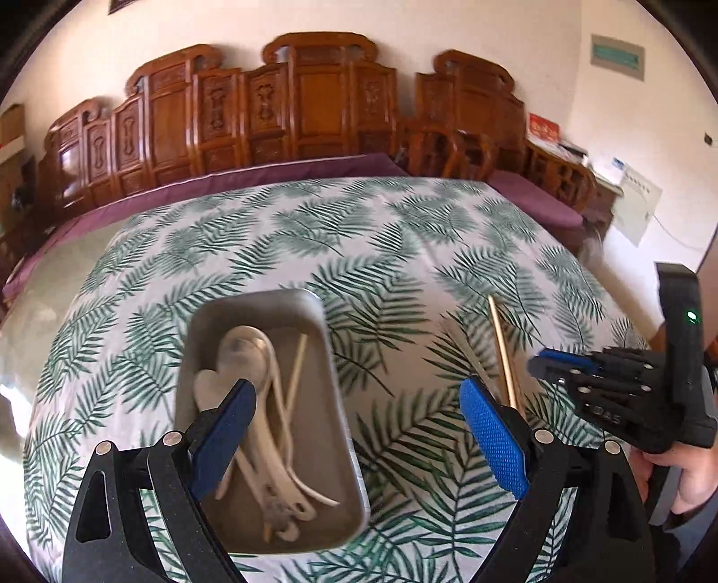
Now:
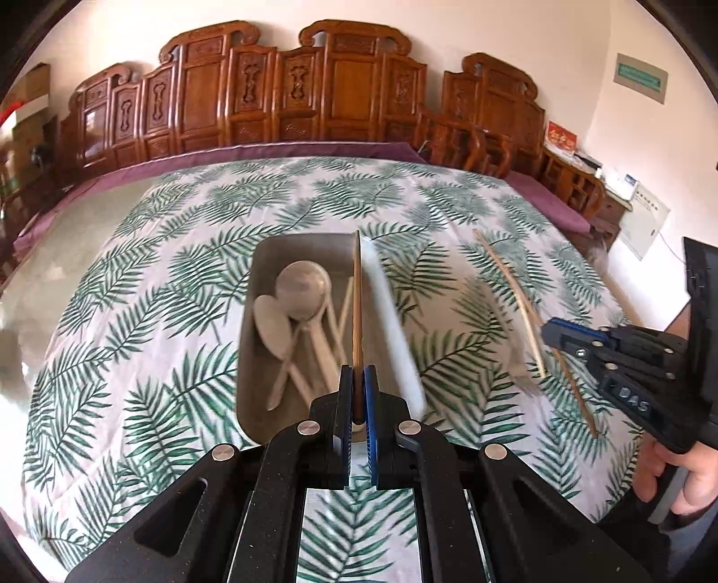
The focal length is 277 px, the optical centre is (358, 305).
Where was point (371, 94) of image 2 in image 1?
[341, 106]
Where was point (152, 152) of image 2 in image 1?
[127, 188]
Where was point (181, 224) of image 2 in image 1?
[139, 279]
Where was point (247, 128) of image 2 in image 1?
[218, 155]
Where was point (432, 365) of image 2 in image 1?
[398, 436]
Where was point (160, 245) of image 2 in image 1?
[119, 305]
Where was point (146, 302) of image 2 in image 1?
[106, 372]
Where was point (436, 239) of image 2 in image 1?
[408, 269]
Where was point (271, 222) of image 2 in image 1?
[225, 269]
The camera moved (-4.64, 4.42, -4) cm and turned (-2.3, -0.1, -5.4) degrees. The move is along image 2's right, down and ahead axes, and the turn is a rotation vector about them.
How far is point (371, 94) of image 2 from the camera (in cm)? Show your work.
Same point in image 1: (341, 106)
Lens distortion: too large to triangulate
Estimated depth ~ 97.9 cm
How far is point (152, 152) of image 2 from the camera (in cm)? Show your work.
Same point in image 1: (127, 188)
Lens distortion: too large to triangulate
Estimated depth ~ 90.3 cm
